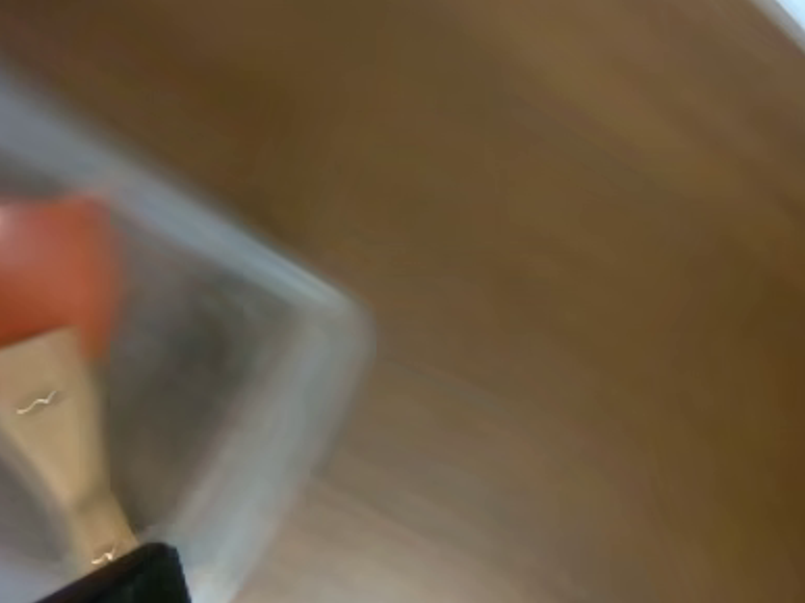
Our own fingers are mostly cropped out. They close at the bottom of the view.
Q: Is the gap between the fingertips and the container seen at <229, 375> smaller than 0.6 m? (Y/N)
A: Y
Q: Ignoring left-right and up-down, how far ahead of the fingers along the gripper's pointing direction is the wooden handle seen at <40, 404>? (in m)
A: 0.171
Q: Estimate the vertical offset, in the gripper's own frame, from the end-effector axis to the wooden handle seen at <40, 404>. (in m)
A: down: 0.074
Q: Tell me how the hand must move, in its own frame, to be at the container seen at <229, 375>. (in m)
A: left: 0.137, then down: 0.087, then forward: 0.220
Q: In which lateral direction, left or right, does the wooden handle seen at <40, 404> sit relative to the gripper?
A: left
